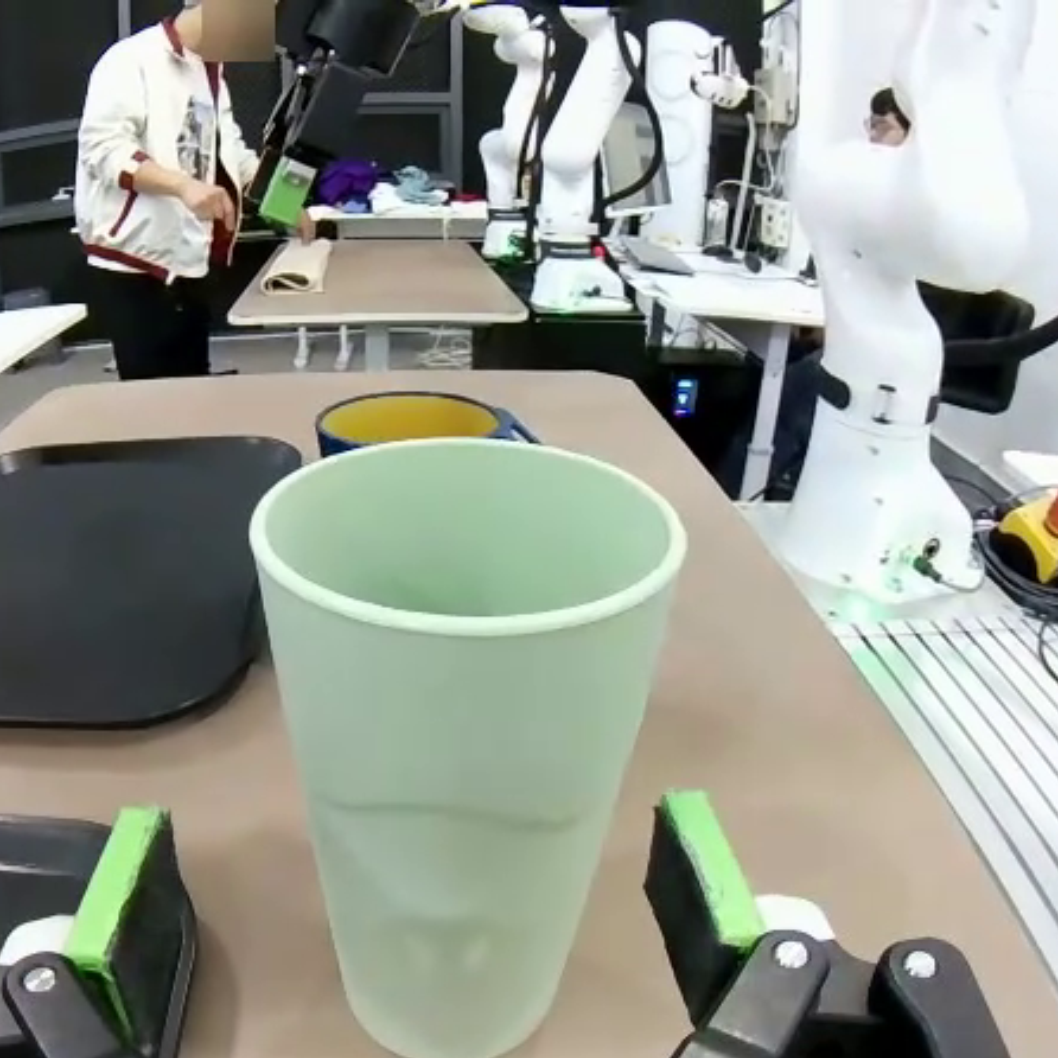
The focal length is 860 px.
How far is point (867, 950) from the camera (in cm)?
24.9
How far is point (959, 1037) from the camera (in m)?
0.071
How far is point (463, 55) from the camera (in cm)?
393.5
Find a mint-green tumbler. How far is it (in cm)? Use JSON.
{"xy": [463, 738], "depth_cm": 14.8}
